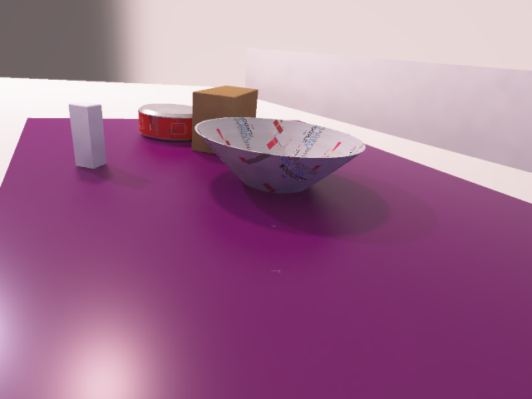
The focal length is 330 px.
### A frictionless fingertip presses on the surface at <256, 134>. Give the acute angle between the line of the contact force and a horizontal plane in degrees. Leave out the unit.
43

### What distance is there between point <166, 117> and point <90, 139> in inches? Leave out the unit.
4.7

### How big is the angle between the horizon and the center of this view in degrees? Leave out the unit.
23

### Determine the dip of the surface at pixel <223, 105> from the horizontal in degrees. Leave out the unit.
90

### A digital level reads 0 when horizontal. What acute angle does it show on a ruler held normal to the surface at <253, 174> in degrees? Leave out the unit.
44

